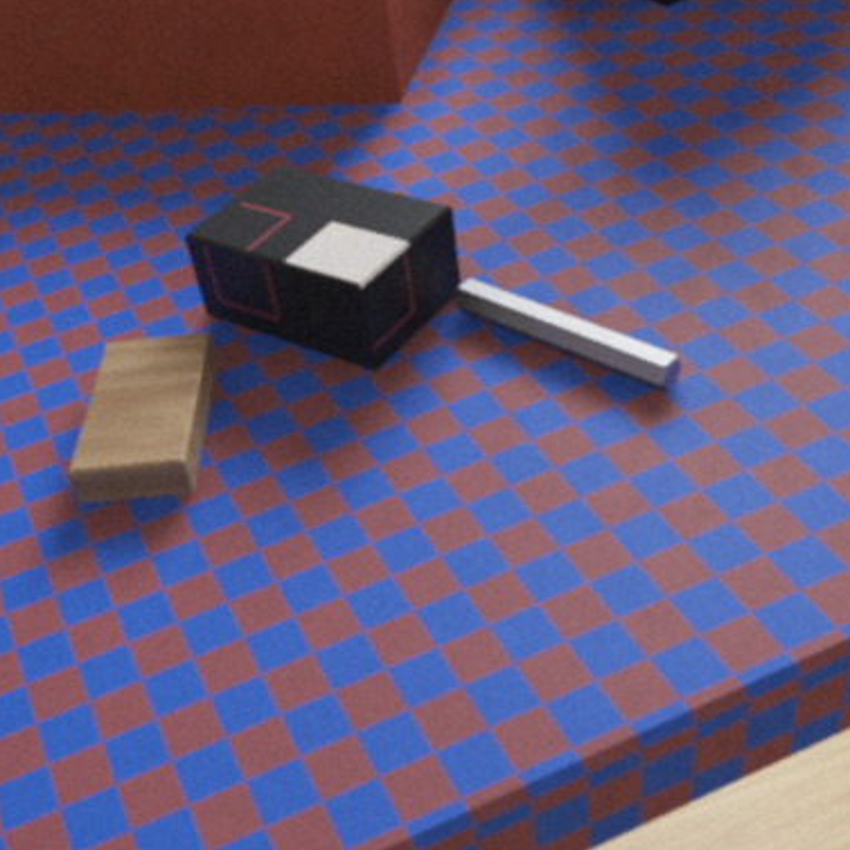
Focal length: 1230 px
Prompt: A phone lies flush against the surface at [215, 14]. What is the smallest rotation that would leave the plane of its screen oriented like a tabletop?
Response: 90 degrees

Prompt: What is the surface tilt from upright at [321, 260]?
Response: 88 degrees

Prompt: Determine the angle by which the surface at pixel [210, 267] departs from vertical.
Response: 0 degrees

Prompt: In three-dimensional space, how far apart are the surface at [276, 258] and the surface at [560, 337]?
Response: 73 millimetres

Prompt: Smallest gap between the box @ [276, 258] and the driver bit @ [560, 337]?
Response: 4 millimetres

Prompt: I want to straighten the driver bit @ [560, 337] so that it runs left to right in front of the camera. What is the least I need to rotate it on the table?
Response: 41 degrees

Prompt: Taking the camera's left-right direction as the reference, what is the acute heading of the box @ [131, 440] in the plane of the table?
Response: 90 degrees

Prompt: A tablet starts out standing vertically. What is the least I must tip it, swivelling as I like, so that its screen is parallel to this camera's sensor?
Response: 39 degrees

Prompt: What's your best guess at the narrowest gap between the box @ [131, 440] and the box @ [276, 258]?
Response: 15 millimetres

